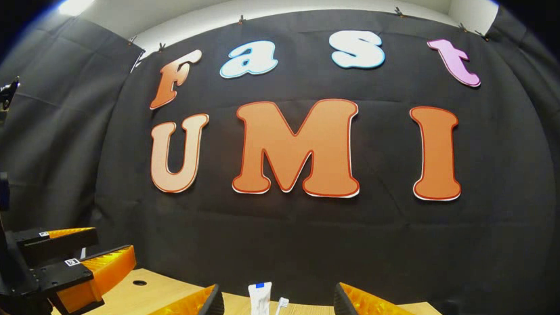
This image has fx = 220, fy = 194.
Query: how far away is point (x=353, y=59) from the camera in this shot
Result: Approximately 0.600 metres.
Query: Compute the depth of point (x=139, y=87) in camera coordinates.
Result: Approximately 0.866 metres.
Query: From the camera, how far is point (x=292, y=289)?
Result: Approximately 0.505 metres.
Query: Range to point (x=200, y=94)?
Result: Approximately 0.730 metres.
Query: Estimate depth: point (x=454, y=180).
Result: Approximately 0.446 metres.
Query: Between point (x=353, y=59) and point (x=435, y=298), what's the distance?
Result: Approximately 0.879 metres.
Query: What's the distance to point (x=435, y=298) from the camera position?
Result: Approximately 0.379 metres.
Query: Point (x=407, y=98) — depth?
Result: Approximately 0.528 metres.
